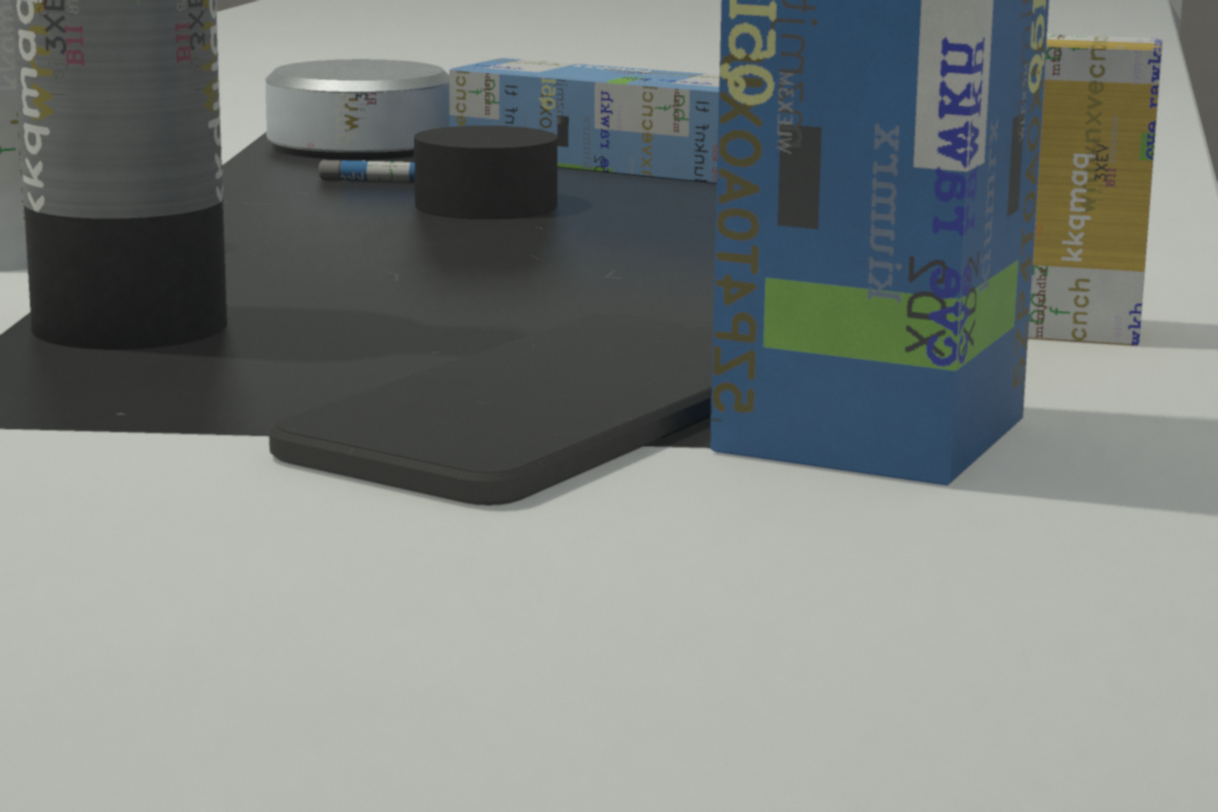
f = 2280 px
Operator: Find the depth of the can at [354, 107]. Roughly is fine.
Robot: 1003 millimetres.
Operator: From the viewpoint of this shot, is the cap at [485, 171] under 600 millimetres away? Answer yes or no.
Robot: No.
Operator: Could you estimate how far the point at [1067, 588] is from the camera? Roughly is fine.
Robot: 494 millimetres.
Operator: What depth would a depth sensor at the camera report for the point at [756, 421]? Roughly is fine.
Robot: 579 millimetres.
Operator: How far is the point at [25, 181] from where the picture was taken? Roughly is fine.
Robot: 684 millimetres.
